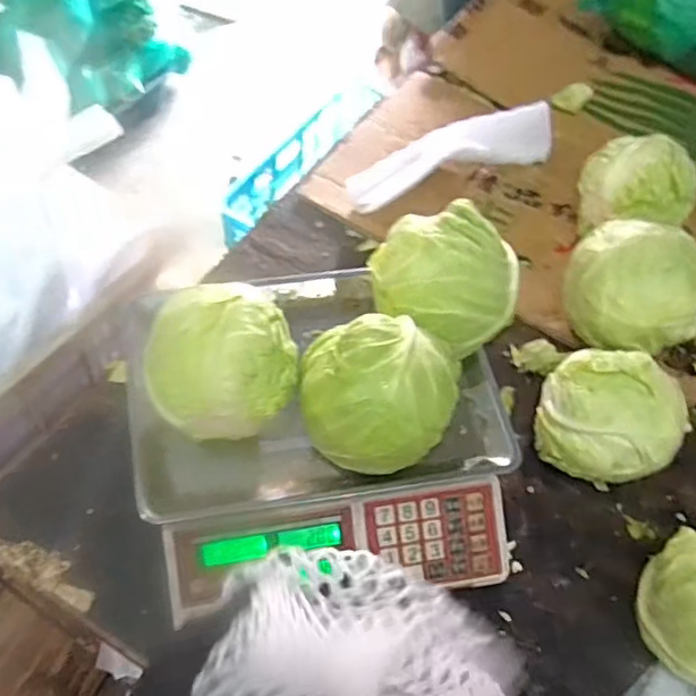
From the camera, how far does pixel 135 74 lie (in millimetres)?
2100

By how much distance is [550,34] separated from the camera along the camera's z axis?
1172 millimetres

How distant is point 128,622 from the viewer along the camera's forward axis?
22.77 inches

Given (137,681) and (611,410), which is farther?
(611,410)

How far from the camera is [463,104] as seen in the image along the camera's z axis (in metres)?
1.05

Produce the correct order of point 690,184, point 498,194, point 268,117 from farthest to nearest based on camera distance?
point 268,117, point 498,194, point 690,184

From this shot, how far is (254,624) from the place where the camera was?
1.107 feet

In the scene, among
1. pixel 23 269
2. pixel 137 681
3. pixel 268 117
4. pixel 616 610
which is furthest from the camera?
pixel 268 117

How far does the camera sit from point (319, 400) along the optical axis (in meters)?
0.53

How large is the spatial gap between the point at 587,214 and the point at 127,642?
725 mm

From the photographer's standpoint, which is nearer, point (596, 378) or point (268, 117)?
point (596, 378)

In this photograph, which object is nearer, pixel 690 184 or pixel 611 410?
pixel 611 410

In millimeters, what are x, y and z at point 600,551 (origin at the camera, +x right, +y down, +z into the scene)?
(254, 216, 668)

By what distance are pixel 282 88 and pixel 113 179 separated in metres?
0.86

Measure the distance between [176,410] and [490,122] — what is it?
2.047 ft

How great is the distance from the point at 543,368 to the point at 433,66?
21.61 inches

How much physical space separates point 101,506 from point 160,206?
172.0cm

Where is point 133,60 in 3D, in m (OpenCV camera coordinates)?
(-0.653, -0.817, 2.083)

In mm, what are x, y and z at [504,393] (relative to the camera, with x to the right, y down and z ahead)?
(175, 64, 772)

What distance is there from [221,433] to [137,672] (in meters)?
0.26

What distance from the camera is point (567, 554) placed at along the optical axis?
0.66m

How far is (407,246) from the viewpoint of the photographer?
599 mm

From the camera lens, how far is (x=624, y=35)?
45.68 inches
